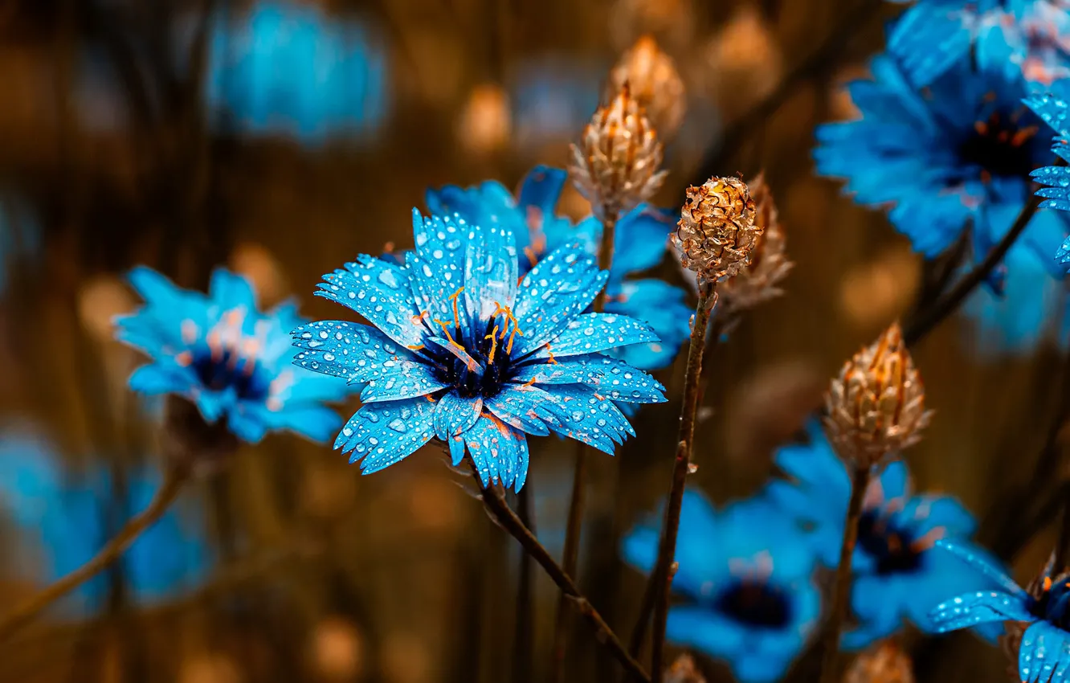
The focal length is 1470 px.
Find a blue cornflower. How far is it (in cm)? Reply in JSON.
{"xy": [476, 350], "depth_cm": 16.4}
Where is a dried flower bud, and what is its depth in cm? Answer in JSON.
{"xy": [876, 402], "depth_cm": 16.1}
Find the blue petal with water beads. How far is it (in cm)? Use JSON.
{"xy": [596, 335], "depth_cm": 15.5}
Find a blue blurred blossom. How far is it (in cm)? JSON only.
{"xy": [586, 232], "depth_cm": 17.8}
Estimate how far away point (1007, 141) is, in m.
0.20
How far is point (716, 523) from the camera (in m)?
0.25
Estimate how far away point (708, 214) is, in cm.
14.2
